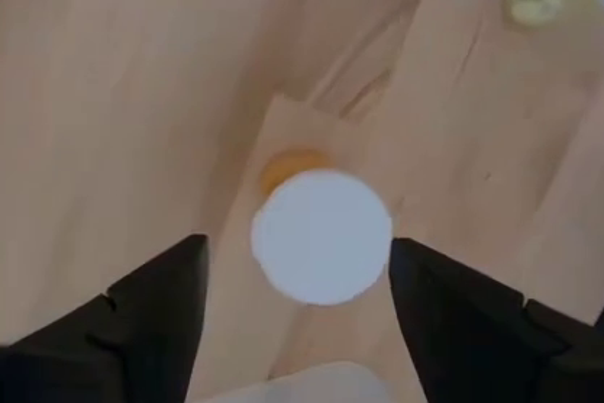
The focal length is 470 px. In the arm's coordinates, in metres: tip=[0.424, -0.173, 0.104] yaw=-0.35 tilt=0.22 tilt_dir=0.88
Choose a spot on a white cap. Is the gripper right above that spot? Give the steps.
White cap: at (323, 222)
Going straight down, the gripper lands at: (285, 221)
Offset right in the image ≈ 0.012 m
Offset up in the image ≈ -0.001 m
Image right, in the arm's axes = (cos(yaw), sin(yaw)) = (cos(-0.35), sin(-0.35)) = (0.939, -0.343)
Image up, in the arm's axes = (-sin(yaw), cos(yaw)) = (0.343, 0.939)
Move = offset right × image right + offset up × image up = 0.012 × (0.939, -0.343) + (-0.001) × (0.343, 0.939) = (0.011, -0.005) m
New position = tip + move = (0.424, -0.173) + (0.011, -0.005) = (0.435, -0.178) m
Distance to move = √(0.011² + (-0.005)²) = 0.012 m
Lined up (within 0.02 m)? 0.012 < 0.02, so yes
